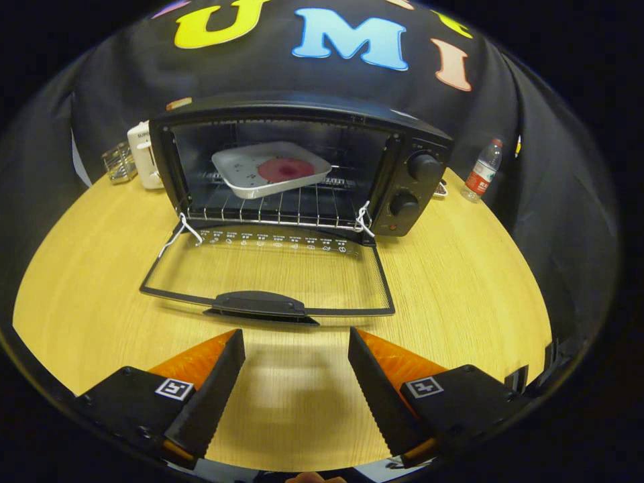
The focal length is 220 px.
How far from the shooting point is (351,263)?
11.39 inches

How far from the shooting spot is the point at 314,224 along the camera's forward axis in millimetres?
271

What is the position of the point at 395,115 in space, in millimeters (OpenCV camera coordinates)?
(94, -177, 215)

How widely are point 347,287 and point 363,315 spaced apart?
7.0cm

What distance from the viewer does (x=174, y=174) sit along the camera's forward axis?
0.206 m

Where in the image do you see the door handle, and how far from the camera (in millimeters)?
(259, 305), 182 millimeters

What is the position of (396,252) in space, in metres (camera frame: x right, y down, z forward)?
(0.112, 0.018, 0.318)

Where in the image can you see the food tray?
(270,169)

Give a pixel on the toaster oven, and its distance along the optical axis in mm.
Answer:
(408, 174), 226 mm

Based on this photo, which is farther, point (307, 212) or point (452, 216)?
point (452, 216)

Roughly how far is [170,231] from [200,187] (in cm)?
9.0

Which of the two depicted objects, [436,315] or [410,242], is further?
[410,242]

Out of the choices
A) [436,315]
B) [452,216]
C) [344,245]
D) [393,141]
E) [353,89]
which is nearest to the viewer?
[393,141]

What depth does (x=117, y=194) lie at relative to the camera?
318 mm

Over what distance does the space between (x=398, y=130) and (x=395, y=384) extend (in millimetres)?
235

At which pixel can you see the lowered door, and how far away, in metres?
(267, 265), 0.266 metres

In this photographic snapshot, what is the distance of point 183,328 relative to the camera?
0.181 metres

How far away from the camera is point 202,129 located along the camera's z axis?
0.241 metres

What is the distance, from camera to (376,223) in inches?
11.37

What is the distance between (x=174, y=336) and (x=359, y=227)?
0.252 metres

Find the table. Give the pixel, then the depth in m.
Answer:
(468, 281), 0.290 m

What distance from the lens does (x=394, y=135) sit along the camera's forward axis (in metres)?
0.192
